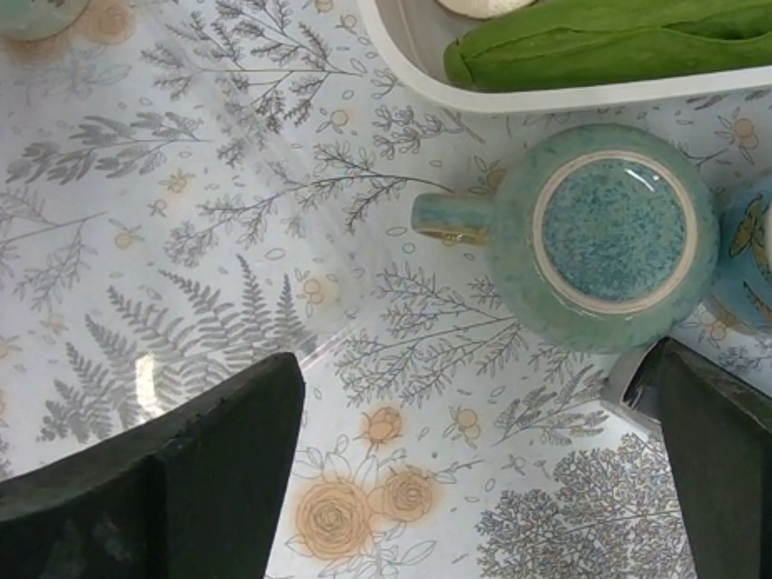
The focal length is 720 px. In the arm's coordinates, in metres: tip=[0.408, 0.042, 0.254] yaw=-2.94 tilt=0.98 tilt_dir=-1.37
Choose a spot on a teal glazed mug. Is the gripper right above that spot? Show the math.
Teal glazed mug: at (596, 229)
Going straight down, the gripper lands at: (483, 361)
Offset right in the picture ≈ 0.048 m
Offset up in the picture ≈ 0.057 m
Picture right, in the arm's axes = (cos(yaw), sin(yaw)) = (cos(-2.94), sin(-2.94)) = (-0.980, -0.200)
Picture up, in the arm's axes = (-sin(yaw), cos(yaw)) = (0.200, -0.980)
Move = offset right · picture right + offset up · picture up = 0.048 · (-0.980, -0.200) + 0.057 · (0.200, -0.980) = (-0.036, -0.065) m
Goal = tip + move = (0.408, 0.042) + (-0.036, -0.065) = (0.372, -0.023) m
Distance to move = √((-0.036)² + (-0.065)²) = 0.074 m
Lined up (within 0.02 m)? 0.074 ≥ 0.02, so no
